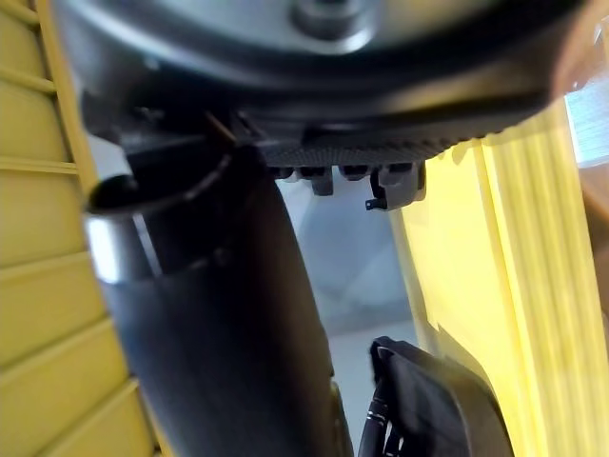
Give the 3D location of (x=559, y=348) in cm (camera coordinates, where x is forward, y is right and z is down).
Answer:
(14.8, 12.8, 5.8)

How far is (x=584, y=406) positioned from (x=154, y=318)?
0.217m

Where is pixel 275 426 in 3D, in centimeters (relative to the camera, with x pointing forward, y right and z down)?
(5.0, -0.6, 3.3)

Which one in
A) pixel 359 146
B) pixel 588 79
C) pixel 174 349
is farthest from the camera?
pixel 588 79

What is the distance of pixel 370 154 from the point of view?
8.1 centimetres

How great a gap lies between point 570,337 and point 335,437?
15.3 cm

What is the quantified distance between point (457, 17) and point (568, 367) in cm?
18.6

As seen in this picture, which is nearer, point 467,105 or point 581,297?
point 467,105

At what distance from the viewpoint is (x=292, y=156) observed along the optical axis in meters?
0.079

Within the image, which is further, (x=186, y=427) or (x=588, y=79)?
(x=588, y=79)

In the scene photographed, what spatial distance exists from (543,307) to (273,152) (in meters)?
0.157

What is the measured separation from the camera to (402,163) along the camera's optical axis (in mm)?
91

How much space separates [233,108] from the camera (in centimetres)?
5.4

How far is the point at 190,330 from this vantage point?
4.1 centimetres

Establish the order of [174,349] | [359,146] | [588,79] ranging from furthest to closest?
[588,79], [359,146], [174,349]

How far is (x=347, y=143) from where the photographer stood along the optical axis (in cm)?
7.1

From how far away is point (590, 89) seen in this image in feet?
0.409

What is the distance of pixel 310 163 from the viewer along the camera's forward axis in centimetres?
8.5

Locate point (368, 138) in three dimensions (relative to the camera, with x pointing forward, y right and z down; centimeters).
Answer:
(6.9, 1.4, -2.4)

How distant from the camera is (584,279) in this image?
14.0cm

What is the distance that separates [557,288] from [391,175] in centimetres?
11.3

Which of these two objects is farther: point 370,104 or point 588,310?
point 588,310

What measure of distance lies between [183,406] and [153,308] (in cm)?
1.7
